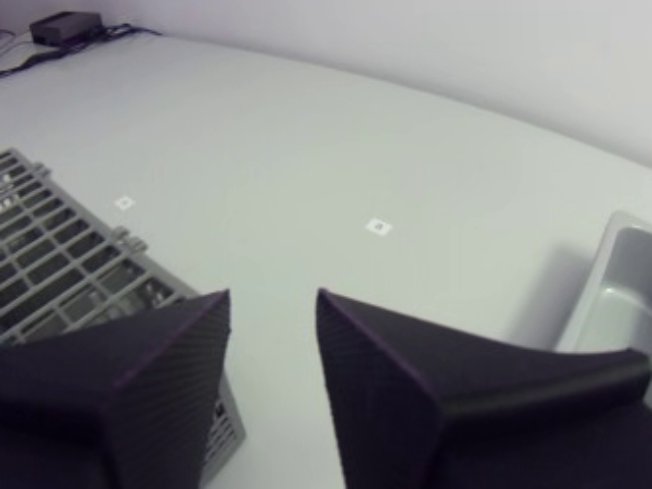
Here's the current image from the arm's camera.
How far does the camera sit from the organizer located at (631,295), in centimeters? I'd estimate 28.3 centimeters.
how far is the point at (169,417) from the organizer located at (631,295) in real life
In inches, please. 13.4 inches or so.
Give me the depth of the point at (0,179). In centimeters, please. Looks like 21.1 centimeters.
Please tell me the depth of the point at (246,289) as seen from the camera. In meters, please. 0.315 meters or so.
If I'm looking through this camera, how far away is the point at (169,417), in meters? The depth is 0.062 meters.
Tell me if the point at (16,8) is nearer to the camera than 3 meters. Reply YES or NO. YES
